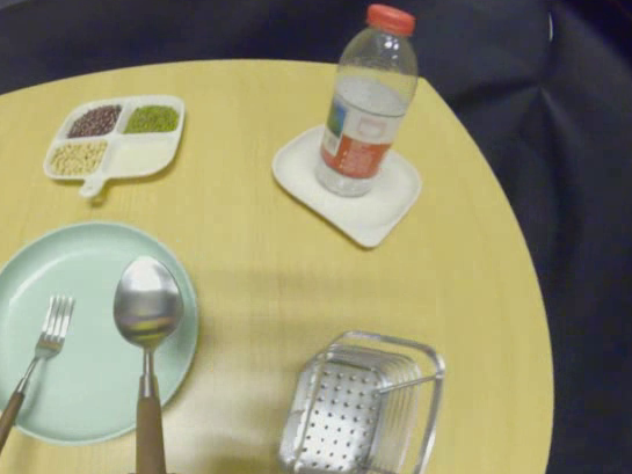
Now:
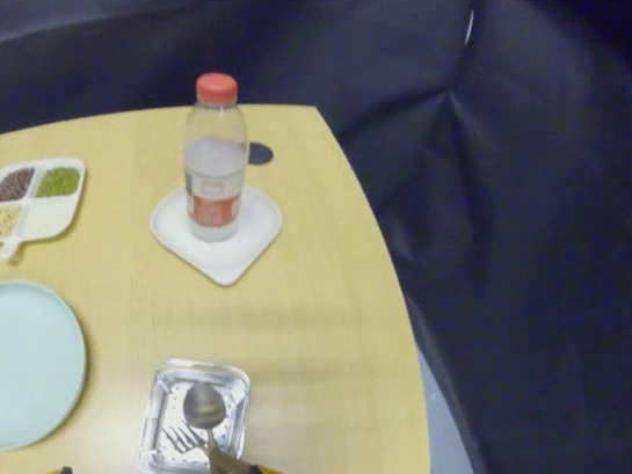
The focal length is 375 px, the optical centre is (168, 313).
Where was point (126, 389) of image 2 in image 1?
[247, 369]
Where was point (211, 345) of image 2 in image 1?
[351, 318]
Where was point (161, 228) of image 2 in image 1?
[286, 174]
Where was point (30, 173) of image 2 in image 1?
[116, 110]
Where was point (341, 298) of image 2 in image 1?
[481, 276]
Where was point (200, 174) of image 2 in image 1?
[359, 108]
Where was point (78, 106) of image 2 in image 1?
[166, 52]
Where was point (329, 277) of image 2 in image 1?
[469, 251]
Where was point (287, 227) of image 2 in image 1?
[421, 191]
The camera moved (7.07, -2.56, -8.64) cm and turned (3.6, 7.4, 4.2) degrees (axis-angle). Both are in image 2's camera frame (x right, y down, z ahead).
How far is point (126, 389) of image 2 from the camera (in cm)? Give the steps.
Match in image 1: (247, 369)
Lens distortion: too large to triangulate
Estimated depth ~ 37.3 cm
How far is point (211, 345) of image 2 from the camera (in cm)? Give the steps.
Match in image 1: (351, 318)
Lens distortion: too large to triangulate
Estimated depth ~ 38.5 cm
